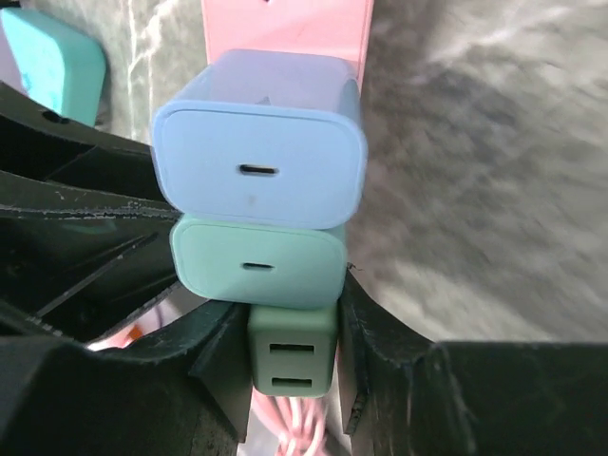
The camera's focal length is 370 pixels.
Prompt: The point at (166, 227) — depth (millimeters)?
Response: 127 millimeters

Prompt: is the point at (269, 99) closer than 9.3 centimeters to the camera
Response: yes

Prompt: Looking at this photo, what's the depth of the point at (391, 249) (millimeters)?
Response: 165 millimeters

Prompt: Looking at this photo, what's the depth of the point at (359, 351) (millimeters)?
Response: 66 millimeters

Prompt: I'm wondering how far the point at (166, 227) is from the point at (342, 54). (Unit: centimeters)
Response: 7.9 centimeters

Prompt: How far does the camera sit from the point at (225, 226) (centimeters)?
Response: 8.8 centimeters

